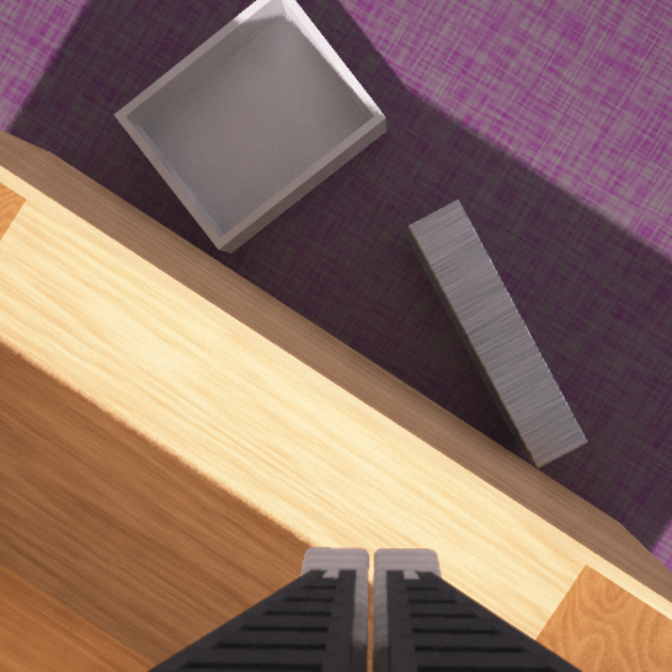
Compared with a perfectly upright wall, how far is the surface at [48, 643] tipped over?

Around 0°

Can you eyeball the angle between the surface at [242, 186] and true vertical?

Around 90°

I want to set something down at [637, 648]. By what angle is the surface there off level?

Around 90°

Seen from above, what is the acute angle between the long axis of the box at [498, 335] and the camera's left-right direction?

Around 62°

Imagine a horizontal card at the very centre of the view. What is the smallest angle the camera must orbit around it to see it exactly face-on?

Around 5°

